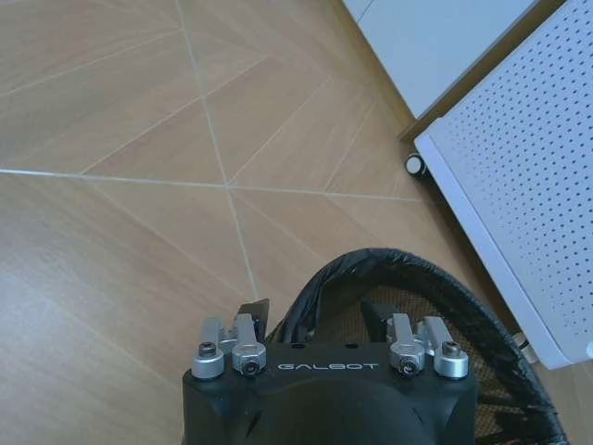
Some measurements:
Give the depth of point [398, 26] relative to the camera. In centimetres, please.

Close to 100.3 centimetres.

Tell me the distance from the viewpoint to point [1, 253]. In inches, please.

Looks like 14.9 inches.

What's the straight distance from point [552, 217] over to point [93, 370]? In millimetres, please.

I get 828 millimetres.

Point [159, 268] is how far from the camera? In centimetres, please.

I'd say 46.6 centimetres.

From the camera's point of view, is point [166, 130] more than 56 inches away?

Nope.

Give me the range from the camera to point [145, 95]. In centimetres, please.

The depth is 60.9 centimetres.

